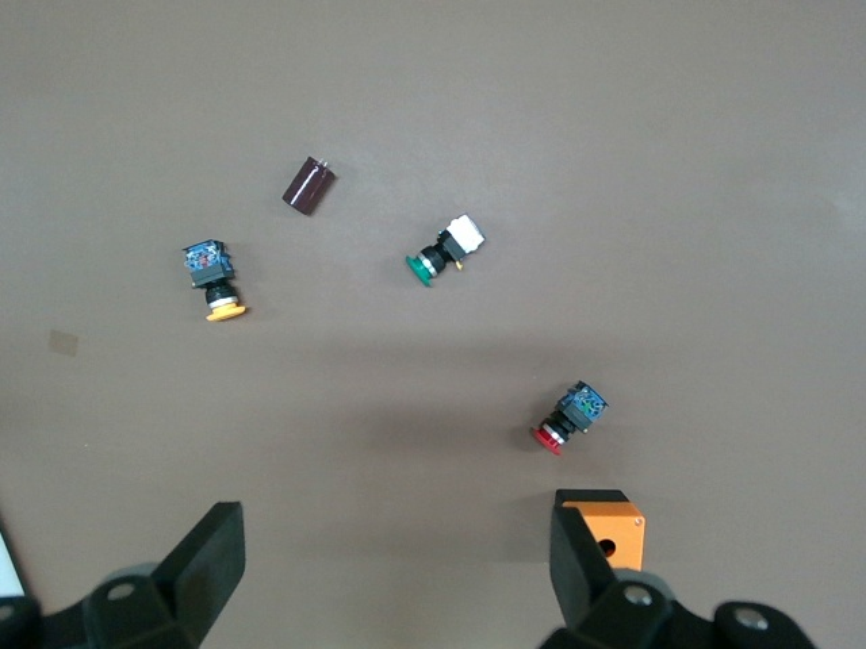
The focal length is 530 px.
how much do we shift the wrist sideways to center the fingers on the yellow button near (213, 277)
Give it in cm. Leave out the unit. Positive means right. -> -20.9
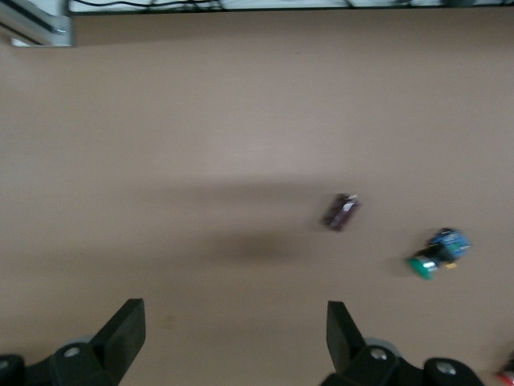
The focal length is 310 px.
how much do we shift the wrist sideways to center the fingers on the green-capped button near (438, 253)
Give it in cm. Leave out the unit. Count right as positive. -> 26.7
